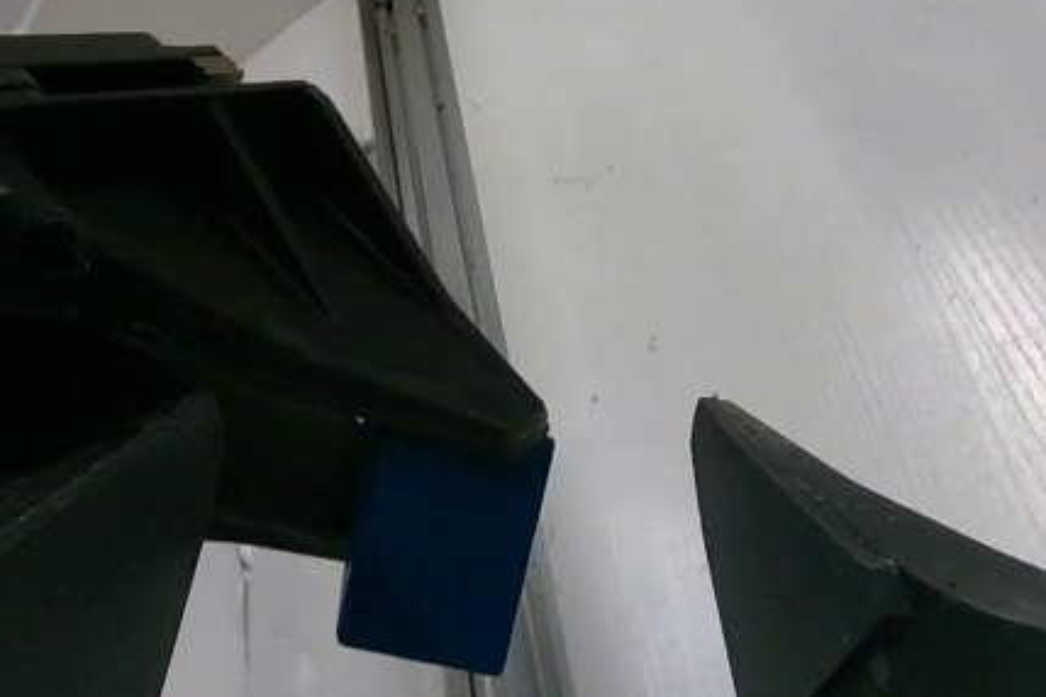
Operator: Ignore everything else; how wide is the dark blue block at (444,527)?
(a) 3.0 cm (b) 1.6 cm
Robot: (a)
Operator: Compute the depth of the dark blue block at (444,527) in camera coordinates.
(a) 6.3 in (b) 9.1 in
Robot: (a)
